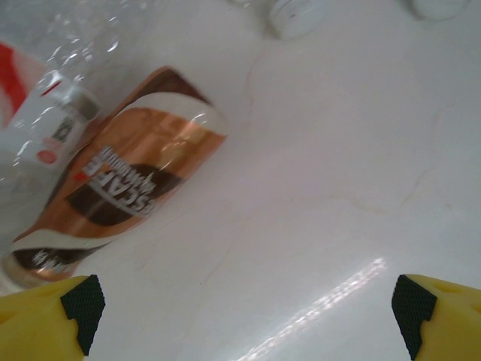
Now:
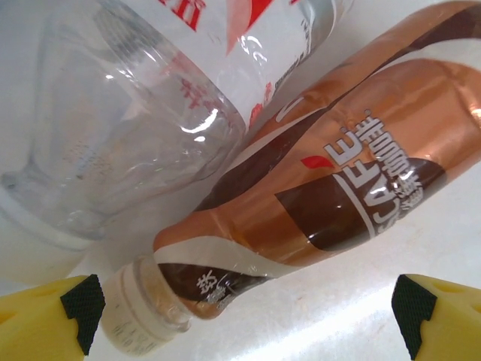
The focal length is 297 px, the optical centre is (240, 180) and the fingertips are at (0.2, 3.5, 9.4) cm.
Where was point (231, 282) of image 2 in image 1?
[60, 254]
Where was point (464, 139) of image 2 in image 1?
[167, 149]
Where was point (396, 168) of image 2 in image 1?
[123, 172]
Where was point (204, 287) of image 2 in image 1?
[40, 259]
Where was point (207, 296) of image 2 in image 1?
[43, 265]
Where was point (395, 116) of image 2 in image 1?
[120, 142]
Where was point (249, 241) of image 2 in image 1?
[56, 226]
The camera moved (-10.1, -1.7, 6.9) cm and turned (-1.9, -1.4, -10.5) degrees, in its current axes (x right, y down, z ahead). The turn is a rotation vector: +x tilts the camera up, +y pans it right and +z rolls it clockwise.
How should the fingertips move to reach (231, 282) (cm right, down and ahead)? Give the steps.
In image 1: (60, 254)
Lens distortion: small
With the camera's turn undone = (60, 254) rotated by (1.9, 1.4, 10.5) degrees = (61, 210)
Shift in x = 61 - 231 = -170 px
Pixels from centre = 61 - 240 = -179 px
Depth = (focal length * move right - pixels from centre * move ahead) / shift = (297 * (-10.1) - (-179) * 6.9) / (-170) = (-2999.7 - (-1235.1)) / (-170) = -1764.6 / (-170) = 10.4 cm
Right of the camera = (x - centre x) * depth / focal length = (231 - 240) * 10.4 / 297 = -0.3 cm
Down from the camera = (y - centre y) * depth / focal length = (282 - 180) * 10.4 / 297 = 3.6 cm
Offset = (right, down, depth) - fingertips = (-0.3, 3.6, 10.4) - (0.2, 3.5, 9.4) = (-0.5, 0.1, 1.0) cm
Between the fingers? maybe
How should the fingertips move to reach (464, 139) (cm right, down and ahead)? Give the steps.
In image 1: (167, 149)
Lens distortion: small
With the camera's turn undone = (167, 149) rotated by (1.9, 1.4, 10.5) degrees = (182, 127)
Shift in x = 182 - 464 = -282 px
Pixels from centre = 182 - 240 = -58 px
Depth = (focal length * move right - pixels from centre * move ahead) / shift = (297 * (-10.1) - (-58) * 6.9) / (-282) = (-2999.7 - (-400.2)) / (-282) = -2599.5 / (-282) = 9.2 cm
Right of the camera = (x - centre x) * depth / focal length = (464 - 240) * 9.2 / 297 = 6.9 cm
Down from the camera = (y - centre y) * depth / focal length = (139 - 180) * 9.2 / 297 = -1.3 cm
Offset = (right, down, depth) - fingertips = (6.9, -1.3, 9.2) - (0.2, 3.5, 9.4) = (6.7, -4.8, -0.2) cm
Between the fingers? no
